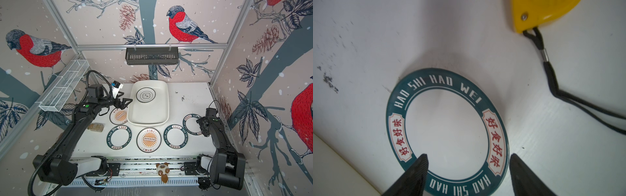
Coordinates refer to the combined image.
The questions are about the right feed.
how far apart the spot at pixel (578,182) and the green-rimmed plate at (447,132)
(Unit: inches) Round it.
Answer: approximately 6 in
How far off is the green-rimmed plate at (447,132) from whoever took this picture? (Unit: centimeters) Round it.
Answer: approximately 16 cm
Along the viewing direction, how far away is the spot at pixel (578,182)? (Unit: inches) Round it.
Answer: approximately 5 in
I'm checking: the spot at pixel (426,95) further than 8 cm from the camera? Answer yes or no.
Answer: yes
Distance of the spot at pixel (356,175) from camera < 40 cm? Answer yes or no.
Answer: yes
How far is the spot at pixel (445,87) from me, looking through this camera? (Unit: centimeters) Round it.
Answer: approximately 15 cm
